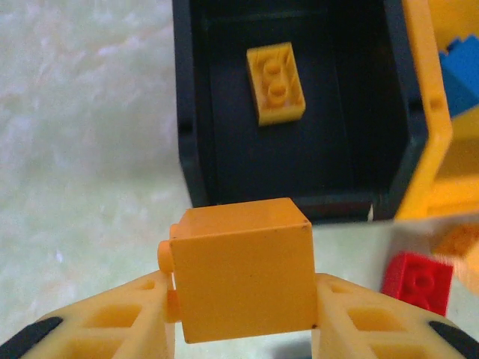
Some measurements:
If an object at the centre and the black rectangular plastic bin at (345, 160) were listed from right to left, would the black rectangular plastic bin at (345, 160) be listed before or after the centre object?
Before
Suppose the photo fades out column by column, beginning on the right. Is the black rectangular plastic bin at (345, 160) gone before the middle of the picture?
Yes
